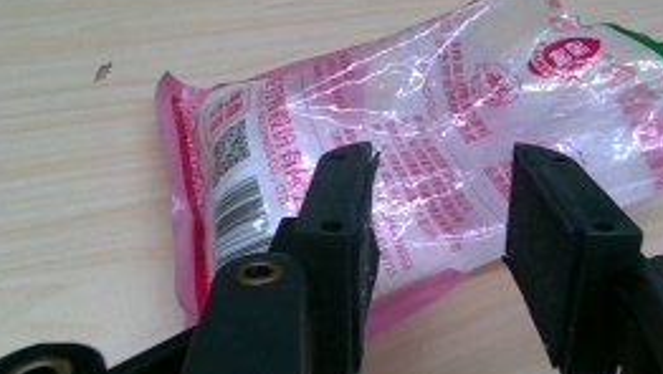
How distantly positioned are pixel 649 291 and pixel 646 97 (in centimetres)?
14.2

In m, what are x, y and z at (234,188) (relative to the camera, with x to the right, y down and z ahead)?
(-0.031, 0.000, 0.187)

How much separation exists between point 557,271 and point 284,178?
0.11 m

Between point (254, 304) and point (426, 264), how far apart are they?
10.2 cm

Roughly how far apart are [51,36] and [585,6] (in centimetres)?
32.4

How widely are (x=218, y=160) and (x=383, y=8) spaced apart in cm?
18.4

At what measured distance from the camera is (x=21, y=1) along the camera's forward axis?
32.0 centimetres

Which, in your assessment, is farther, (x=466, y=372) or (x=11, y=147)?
(x=11, y=147)

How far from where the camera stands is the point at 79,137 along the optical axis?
0.25 m

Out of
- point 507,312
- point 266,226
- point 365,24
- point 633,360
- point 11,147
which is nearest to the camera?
point 633,360

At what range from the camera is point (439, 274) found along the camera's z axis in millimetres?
164

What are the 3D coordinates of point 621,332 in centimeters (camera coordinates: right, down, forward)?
(4.2, 2.1, 7.4)

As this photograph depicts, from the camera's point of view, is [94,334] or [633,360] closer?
[633,360]

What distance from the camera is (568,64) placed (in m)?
0.20

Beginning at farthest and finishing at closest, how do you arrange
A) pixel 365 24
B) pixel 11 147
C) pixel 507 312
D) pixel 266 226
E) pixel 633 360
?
1. pixel 365 24
2. pixel 11 147
3. pixel 507 312
4. pixel 266 226
5. pixel 633 360

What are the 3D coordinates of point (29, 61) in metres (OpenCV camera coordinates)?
(-0.146, -0.061, 0.287)

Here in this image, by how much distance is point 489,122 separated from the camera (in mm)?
195

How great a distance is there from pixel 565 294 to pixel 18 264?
0.20 meters

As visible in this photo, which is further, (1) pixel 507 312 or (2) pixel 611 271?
(1) pixel 507 312

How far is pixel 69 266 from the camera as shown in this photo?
0.689ft

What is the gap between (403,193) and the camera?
0.572 ft

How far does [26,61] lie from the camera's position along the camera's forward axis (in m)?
0.29

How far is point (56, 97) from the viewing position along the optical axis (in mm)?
270
